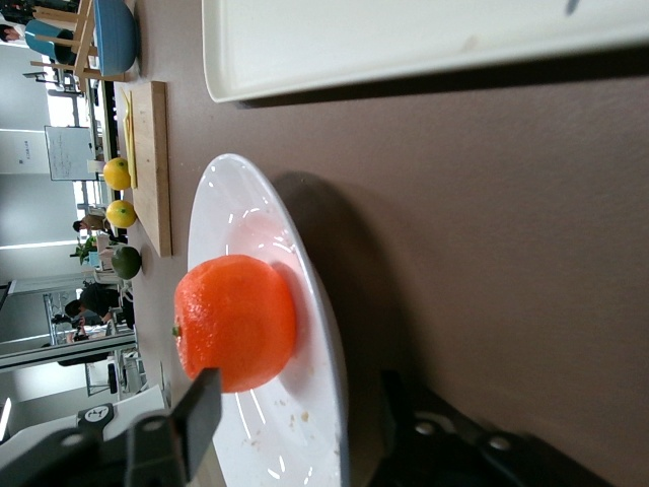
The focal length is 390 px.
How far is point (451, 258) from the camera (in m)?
0.123
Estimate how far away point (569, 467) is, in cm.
9.7
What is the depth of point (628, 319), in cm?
8.2
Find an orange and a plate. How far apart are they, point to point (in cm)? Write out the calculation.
Orange: at (238, 321), depth ≈ 18.5 cm
Plate: at (301, 256), depth ≈ 13.6 cm
Gap across the image ≈ 4.6 cm
Depth gap = 18.5 − 13.6 = 4.9 cm
Straight-line distance = √(gap across the image² + depth gap²) = √(4.6² + 4.9²) = 6.7 cm
